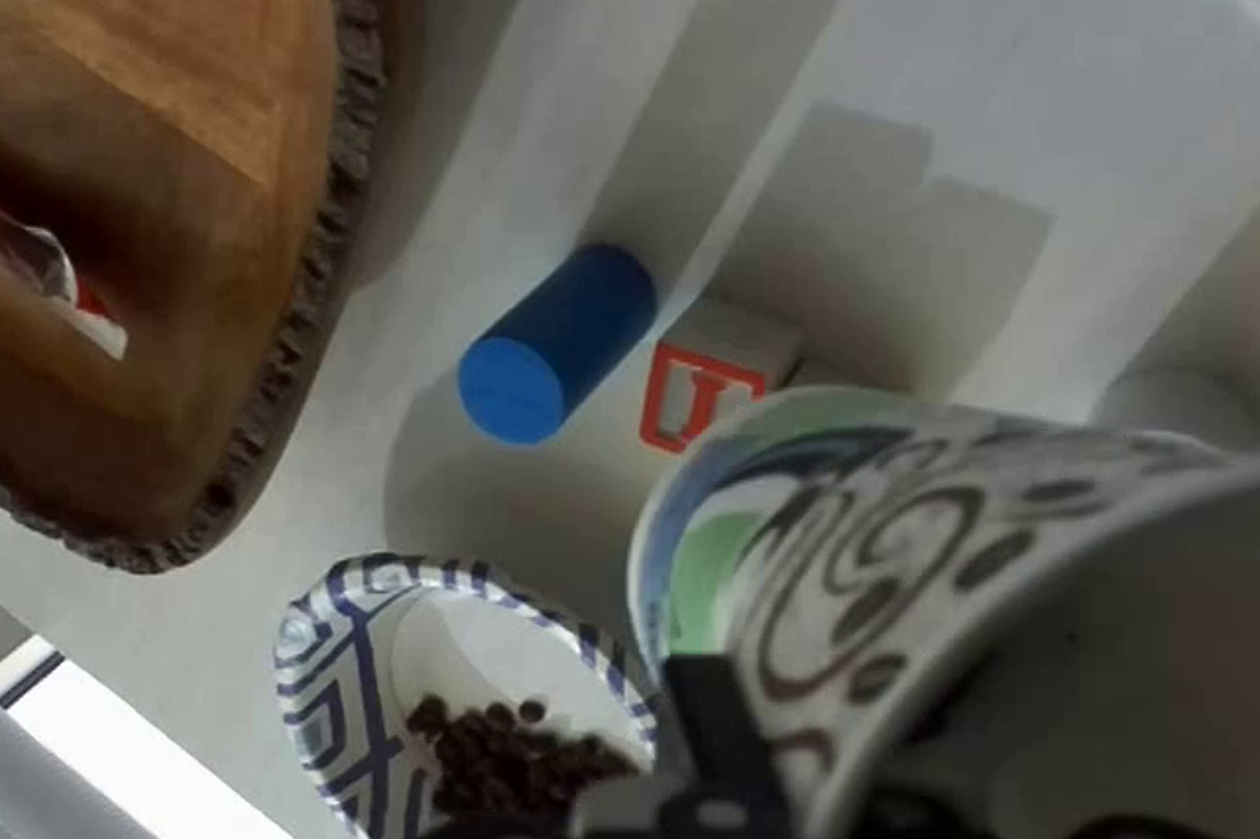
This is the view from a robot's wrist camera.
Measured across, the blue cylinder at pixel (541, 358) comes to 2.7 cm.
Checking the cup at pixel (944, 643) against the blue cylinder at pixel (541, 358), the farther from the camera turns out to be the blue cylinder.
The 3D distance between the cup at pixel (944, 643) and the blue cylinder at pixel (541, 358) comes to 22.5 cm.
